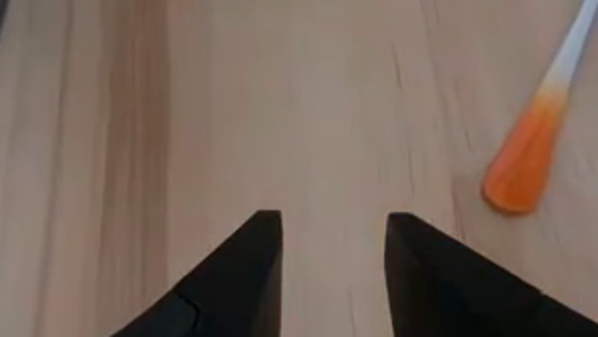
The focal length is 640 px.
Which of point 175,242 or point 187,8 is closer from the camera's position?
point 175,242

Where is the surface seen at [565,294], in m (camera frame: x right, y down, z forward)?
(0.091, 0.043, 0.223)

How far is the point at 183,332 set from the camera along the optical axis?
66 mm

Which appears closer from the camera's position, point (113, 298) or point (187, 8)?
point (113, 298)

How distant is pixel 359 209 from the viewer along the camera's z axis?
0.244m

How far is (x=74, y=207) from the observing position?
0.858 ft

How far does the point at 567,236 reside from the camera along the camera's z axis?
0.230 m

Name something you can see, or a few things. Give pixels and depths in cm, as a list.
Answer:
- orange fork (573, 50): 25.4 cm

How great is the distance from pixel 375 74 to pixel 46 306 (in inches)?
6.27

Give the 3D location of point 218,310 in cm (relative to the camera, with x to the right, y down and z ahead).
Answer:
(-0.9, 1.5, 7.0)

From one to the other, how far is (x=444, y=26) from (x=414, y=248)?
0.195 meters

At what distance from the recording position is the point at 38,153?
273mm

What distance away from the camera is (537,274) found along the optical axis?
8.93 inches

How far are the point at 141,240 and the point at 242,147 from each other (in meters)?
0.054

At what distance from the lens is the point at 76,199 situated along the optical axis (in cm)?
26.3

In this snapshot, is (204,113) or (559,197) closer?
(559,197)

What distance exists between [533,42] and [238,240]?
0.205 metres

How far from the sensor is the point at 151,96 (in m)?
0.276
